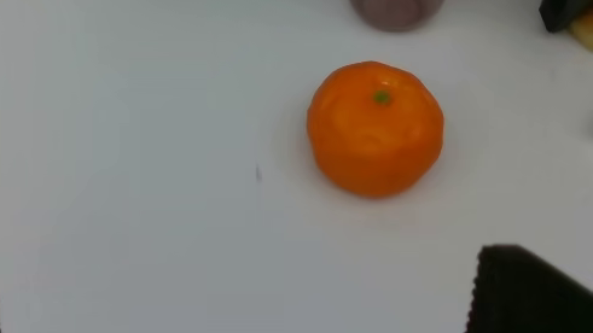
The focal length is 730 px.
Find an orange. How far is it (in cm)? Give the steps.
Position in the image: (376, 128)
Endpoints: (325, 80), (421, 176)
Size in pixels = sqrt((421 - 325)^2 + (176 - 80)^2) = 136 px
Real size: about 7.4 cm
Depth = focal length * real size / size in pixels = 730 * 7.4 / 136 = 39.7 cm
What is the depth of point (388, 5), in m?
0.479
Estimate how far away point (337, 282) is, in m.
0.396
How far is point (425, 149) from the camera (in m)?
0.392
